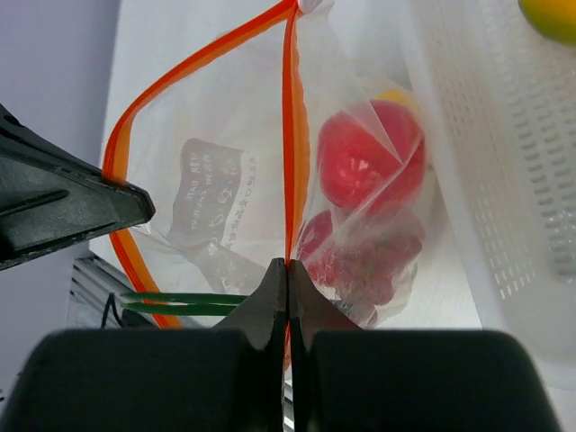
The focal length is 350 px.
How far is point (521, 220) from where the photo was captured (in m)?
0.29

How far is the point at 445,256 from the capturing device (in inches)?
12.94

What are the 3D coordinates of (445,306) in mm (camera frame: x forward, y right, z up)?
(329, 145, -81)

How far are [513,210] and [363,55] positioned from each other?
0.21 m

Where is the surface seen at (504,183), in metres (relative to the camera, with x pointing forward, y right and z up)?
(0.299, 0.182, 0.031)

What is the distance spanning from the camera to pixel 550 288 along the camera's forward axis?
0.28m

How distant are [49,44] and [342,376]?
76.6 cm

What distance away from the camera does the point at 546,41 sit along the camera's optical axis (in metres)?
0.28

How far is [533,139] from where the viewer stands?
287mm

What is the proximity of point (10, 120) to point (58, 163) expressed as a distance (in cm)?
4.4

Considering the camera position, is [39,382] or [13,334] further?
[13,334]

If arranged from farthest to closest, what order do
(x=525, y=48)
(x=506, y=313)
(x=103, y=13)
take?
(x=103, y=13)
(x=525, y=48)
(x=506, y=313)

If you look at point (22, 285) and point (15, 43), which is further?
point (22, 285)

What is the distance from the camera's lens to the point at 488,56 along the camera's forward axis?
304mm

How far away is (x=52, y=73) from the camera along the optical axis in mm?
609

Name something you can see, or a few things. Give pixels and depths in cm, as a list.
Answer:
- tray wall [504,180]: 29.9 cm

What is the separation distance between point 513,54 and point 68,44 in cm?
68.6

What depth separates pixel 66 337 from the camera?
0.112 ft
